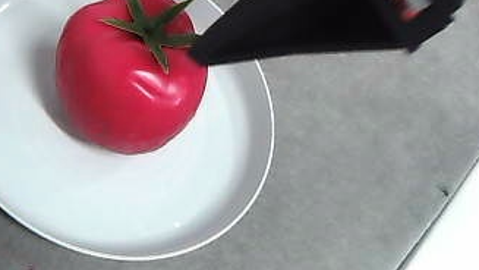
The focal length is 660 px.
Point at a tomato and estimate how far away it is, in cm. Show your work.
Location: (122, 82)
Opposite edges: (60, 36), (202, 95)
Apparent span = √((202 - 60)² + (95 - 36)²) = 154 px
True span ≈ 7.5 cm
Depth = focal length · true span / apparent span = 660 · 7.5 / 154 = 32.1 cm
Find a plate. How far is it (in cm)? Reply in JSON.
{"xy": [43, 178], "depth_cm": 34.2}
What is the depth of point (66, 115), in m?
0.360
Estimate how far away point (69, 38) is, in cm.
31.8
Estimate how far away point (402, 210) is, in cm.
43.0
